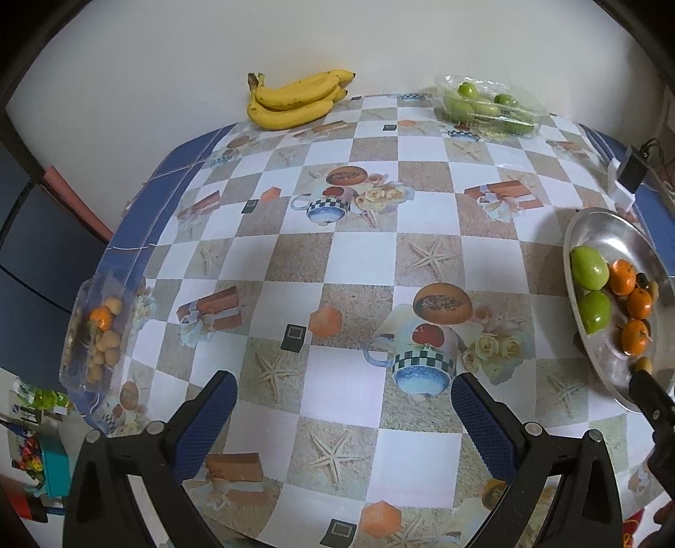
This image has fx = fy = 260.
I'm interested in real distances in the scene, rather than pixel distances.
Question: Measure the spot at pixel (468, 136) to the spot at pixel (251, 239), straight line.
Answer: 33.9 cm

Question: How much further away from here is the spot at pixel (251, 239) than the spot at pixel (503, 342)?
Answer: 10.8 cm

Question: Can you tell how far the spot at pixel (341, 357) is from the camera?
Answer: 20.9 cm

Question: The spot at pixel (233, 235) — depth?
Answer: 30.1 cm

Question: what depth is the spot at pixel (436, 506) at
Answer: 13.9 cm

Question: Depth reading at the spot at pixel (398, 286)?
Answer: 22.6 cm

